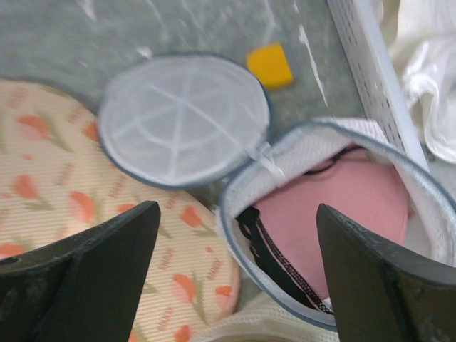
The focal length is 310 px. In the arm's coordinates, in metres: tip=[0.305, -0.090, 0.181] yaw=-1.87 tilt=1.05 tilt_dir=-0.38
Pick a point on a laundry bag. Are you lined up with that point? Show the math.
Laundry bag: at (207, 144)
Going straight down, the gripper lands at: (225, 213)
Offset right in the picture ≈ -0.014 m
Offset up in the picture ≈ 0.060 m
Picture right, in the arm's axes = (cos(yaw), sin(yaw)) = (cos(-1.87), sin(-1.87)) = (-0.295, -0.956)
Picture up, in the arm's axes = (-sin(yaw), cos(yaw)) = (0.956, -0.295)
Move = offset right · picture right + offset up · picture up = -0.014 · (-0.295, -0.956) + 0.060 · (0.956, -0.295) = (0.061, -0.004) m
New position = tip + move = (0.305, -0.090) + (0.061, -0.004) = (0.366, -0.094) m
Length of the move = √(0.061² + (-0.004)²) = 0.061 m
Lined up (within 0.02 m)? 0.061 ≥ 0.02, so no
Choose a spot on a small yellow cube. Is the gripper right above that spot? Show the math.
Small yellow cube: at (268, 67)
Going straight down, the gripper lands at: (225, 213)
Offset right in the picture ≈ 0.047 m
Offset up in the picture ≈ 0.155 m
Picture right, in the arm's axes = (cos(yaw), sin(yaw)) = (cos(-1.87), sin(-1.87)) = (-0.295, -0.956)
Picture up, in the arm's axes = (-sin(yaw), cos(yaw)) = (0.956, -0.295)
Move = offset right · picture right + offset up · picture up = 0.047 · (-0.295, -0.956) + 0.155 · (0.956, -0.295) = (0.134, -0.091) m
New position = tip + move = (0.305, -0.090) + (0.134, -0.091) = (0.439, -0.181) m
Length of the move = √(0.134² + (-0.091)²) = 0.162 m
Lined up (within 0.02 m)? 0.162 ≥ 0.02, so no
